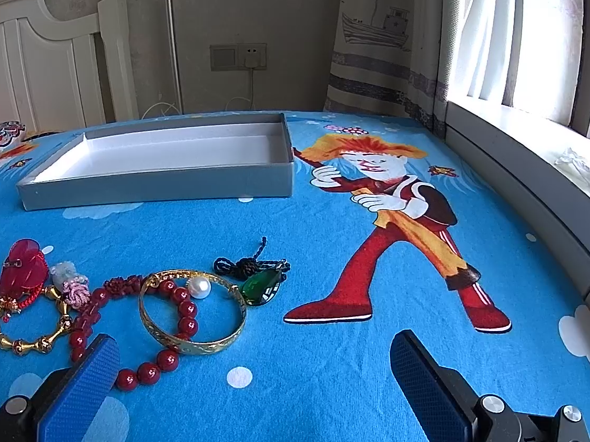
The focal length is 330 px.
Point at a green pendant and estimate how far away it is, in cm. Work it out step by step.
Pixel: (263, 284)
Edges: (244, 299), (282, 274)
Apparent span = √((282 − 244)² + (299 − 274)²) = 45 px
Real span ≈ 2.8 cm
Distance = focal length × real span / apparent span = 330 × 2.8 / 45 = 20.5 cm
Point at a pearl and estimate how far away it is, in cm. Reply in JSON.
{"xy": [199, 287], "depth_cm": 19.1}
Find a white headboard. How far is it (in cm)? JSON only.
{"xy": [47, 75], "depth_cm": 86.2}
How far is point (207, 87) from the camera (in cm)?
95.2
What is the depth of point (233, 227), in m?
0.254
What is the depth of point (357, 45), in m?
0.591
